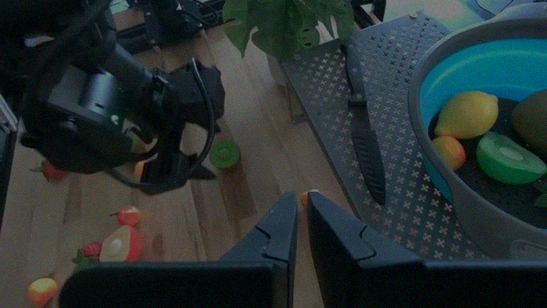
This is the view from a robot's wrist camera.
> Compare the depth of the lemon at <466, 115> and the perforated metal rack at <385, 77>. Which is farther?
the perforated metal rack
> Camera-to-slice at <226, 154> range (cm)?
roughly 42.3 cm
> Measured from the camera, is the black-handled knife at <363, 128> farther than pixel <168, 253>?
no
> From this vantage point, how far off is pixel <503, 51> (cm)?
roughly 24.9 cm
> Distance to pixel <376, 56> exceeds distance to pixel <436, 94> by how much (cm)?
roughly 8.7 cm
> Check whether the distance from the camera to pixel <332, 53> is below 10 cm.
no
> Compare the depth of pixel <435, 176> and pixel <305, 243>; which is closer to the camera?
pixel <435, 176>
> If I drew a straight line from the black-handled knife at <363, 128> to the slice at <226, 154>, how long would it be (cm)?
roughly 21.7 cm
